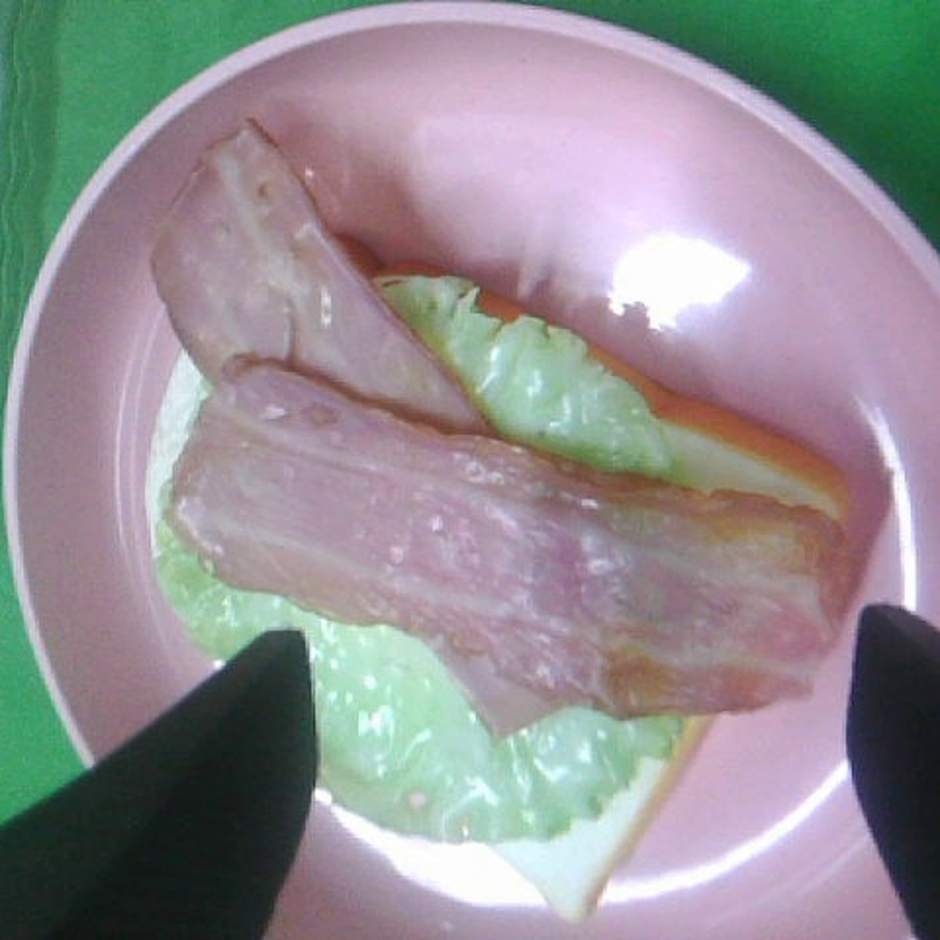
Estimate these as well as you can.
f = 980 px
1. How long is the reddish bacon strip at (619, 596) at its longest point? Report lengths in m.
0.130
2. How far is the reddish bacon strip at (619, 596) from the pink plate at (559, 157)? Report lengths in m.
0.082
